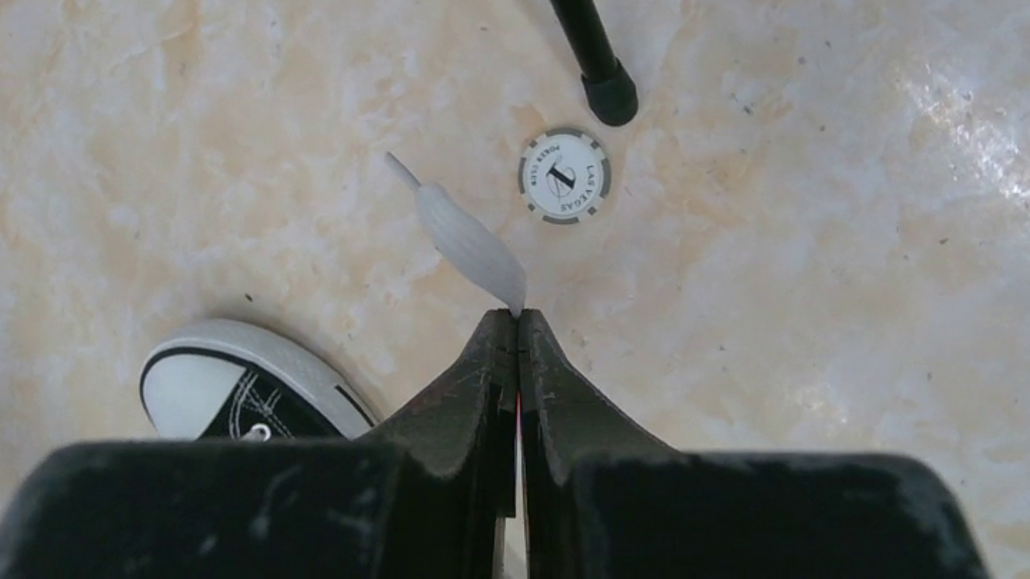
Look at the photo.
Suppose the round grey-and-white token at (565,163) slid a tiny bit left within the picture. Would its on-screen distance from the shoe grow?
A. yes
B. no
B
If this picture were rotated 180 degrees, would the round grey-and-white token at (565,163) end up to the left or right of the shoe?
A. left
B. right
A
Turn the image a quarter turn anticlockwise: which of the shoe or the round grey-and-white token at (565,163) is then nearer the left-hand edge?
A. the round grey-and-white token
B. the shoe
A
